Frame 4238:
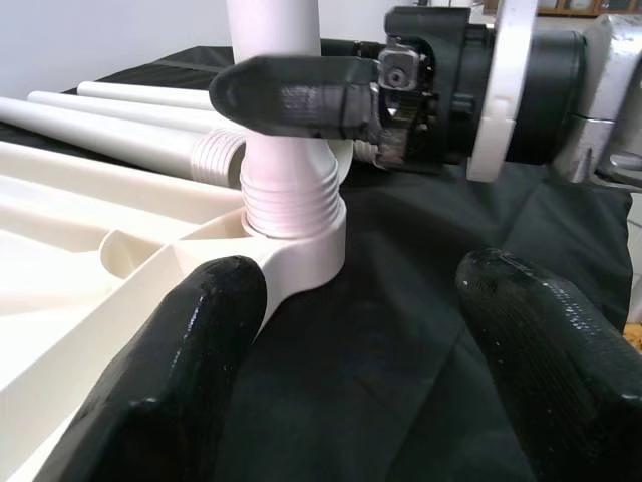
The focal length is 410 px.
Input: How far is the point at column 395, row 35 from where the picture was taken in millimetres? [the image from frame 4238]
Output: 134 millimeters.
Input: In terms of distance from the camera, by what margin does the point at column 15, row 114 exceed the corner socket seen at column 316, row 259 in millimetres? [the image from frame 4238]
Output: 171 millimeters.
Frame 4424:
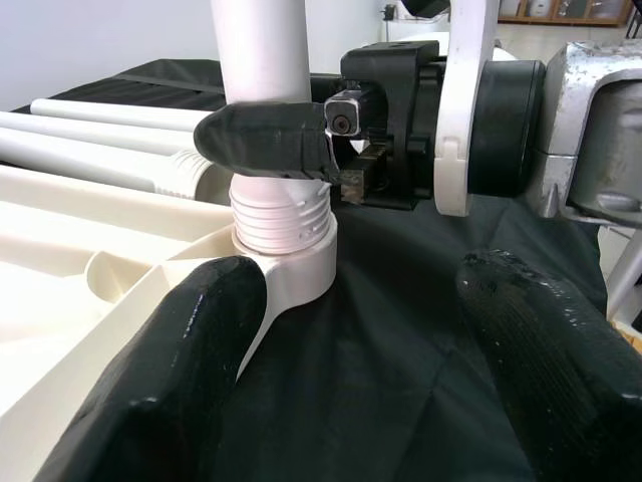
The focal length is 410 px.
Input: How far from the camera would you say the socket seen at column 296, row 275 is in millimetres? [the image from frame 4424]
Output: 210 millimeters.
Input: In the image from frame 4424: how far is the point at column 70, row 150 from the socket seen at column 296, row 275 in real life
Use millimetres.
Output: 208 millimeters.
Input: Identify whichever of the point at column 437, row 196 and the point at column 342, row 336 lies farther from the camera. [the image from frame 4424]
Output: The point at column 342, row 336.
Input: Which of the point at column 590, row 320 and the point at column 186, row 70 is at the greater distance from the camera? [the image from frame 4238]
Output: The point at column 186, row 70.
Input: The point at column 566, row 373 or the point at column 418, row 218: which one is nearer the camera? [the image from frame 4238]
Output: The point at column 566, row 373.
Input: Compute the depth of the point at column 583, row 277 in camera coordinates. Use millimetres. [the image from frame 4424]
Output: 243 millimeters.
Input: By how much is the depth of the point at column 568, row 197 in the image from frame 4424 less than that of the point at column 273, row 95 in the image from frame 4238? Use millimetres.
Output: 21 millimeters.
